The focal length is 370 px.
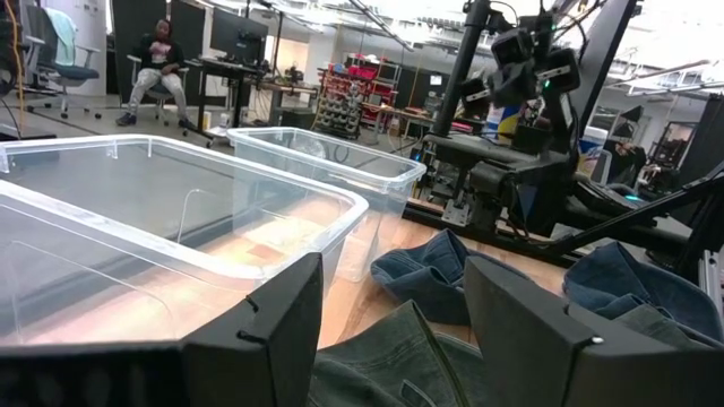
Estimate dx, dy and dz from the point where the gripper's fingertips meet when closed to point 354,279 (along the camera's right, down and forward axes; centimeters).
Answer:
(-2.2, 5.9, 28.3)

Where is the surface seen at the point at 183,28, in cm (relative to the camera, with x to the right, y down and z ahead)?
(-165.0, -162.2, 330.0)

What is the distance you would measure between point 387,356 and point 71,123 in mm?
3703

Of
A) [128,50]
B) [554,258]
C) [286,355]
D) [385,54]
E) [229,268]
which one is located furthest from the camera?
[385,54]

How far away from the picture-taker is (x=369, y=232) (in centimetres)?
45.3

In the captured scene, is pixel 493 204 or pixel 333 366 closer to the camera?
pixel 333 366

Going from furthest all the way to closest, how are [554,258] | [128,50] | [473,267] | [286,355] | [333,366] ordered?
[128,50] > [554,258] > [333,366] > [473,267] > [286,355]

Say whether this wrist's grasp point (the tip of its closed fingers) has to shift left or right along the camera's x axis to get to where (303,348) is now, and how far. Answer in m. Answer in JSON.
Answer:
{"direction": "left", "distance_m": 0.024}

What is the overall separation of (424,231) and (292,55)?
4.423 meters

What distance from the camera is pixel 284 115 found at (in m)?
3.446

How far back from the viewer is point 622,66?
3936 millimetres

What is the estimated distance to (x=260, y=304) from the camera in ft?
0.234

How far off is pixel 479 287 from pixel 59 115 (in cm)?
404.7

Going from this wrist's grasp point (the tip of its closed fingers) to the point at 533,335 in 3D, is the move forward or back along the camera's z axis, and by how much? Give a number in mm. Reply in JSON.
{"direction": "back", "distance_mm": 38}

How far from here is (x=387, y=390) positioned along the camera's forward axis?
0.257 metres

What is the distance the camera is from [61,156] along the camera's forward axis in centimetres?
28.8

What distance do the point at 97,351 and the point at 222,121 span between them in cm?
389.4

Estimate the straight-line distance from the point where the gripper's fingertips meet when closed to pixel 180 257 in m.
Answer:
0.127

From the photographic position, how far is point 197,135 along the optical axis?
11.098ft

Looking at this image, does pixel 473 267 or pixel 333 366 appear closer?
pixel 473 267

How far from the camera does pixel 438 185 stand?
2.332ft

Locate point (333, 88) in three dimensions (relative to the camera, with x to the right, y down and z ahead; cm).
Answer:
(-32.4, -119.1, 368.3)

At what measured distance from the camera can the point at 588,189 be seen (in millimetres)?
681

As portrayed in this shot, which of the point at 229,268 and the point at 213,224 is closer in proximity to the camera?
the point at 229,268

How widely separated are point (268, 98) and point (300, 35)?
4.235 feet

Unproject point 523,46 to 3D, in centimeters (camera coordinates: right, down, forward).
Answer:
(23.8, -24.2, 54.9)

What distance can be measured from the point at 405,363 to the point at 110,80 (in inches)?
181.76
